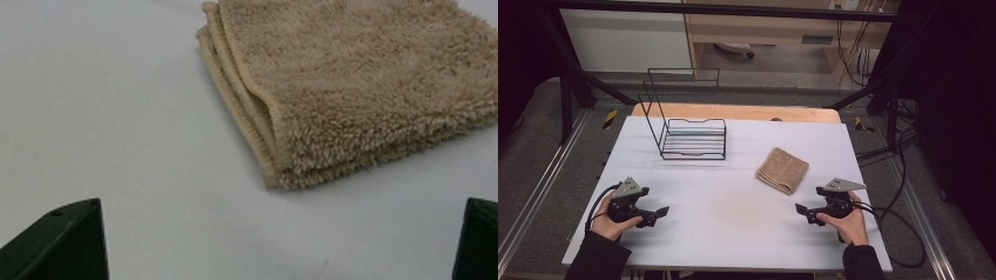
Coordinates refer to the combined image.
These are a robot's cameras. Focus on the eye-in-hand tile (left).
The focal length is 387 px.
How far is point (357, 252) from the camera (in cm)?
14.2
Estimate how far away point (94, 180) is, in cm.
18.4
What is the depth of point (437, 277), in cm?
13.2
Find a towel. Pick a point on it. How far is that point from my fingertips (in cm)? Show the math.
Where the fingertips would meet: pixel (274, 210), depth ≈ 11.2 cm
Towel: pixel (366, 73), depth ≈ 17.1 cm
Ahead = object depth − fingertip depth = 17.1 − 11.2 = 5.9 cm
Right of the fingertips ≈ 4.6 cm
Down from the fingertips ≈ -5.7 cm
Distance = √(ahead² + right² + down²) = √(5.9² + 4.6² + (-5.7)²) = 9.4 cm
